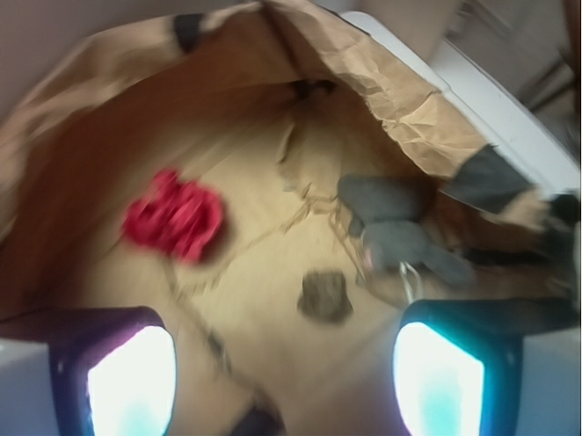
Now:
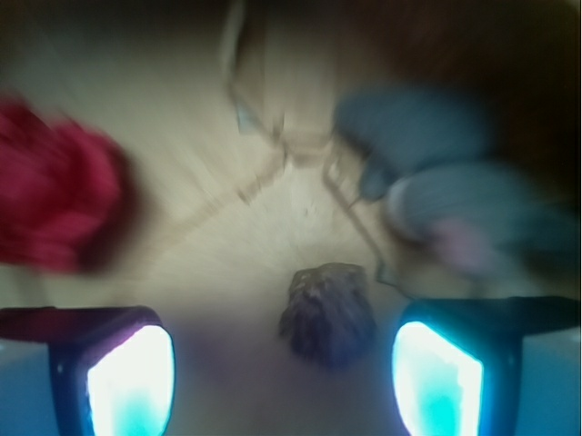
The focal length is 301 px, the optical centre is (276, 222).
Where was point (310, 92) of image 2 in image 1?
[326, 172]
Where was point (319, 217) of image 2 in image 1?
[325, 244]
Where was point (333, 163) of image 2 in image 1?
[334, 214]
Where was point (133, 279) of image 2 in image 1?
[220, 268]
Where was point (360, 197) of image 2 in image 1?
[347, 234]
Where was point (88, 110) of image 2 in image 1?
[204, 175]
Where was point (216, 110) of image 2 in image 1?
[273, 180]
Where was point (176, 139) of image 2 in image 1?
[250, 194]
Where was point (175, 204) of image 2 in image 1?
[246, 230]
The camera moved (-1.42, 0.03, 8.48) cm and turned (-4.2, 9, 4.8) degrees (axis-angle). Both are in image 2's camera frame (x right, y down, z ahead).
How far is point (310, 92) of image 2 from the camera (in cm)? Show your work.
Match in image 1: (326, 172)
Lens distortion: small
With the camera's turn undone = (326, 172) rotated by (4.2, -9, -4.8) degrees = (273, 148)
Parallax in y = 148 - 92 = 56 px
Pixels from centre = 148 - 222 = -74 px
Depth = (focal length × move down - pixels from centre × move ahead) / parallax = (301 × 0.03 - (-74) × 8.48) / 56 = (9.03 - (-627.52)) / 56 = 636.55 / 56 = 11.4 cm
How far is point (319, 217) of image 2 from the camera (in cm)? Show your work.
Match in image 1: (325, 244)
Lens distortion: small
With the camera's turn undone = (325, 244) rotated by (4.2, -9, -4.8) degrees = (278, 220)
Parallax in x = 278 - 319 = -41 px
Pixels from centre = 278 - 276 = 2 px
Depth = (focal length × move right - pixels from centre × move ahead) / parallax = (301 × (-1.42) - 2 × 8.48) / (-41) = (-427.42 - 16.96) / (-41) = -444.38 / (-41) = 10.8 cm
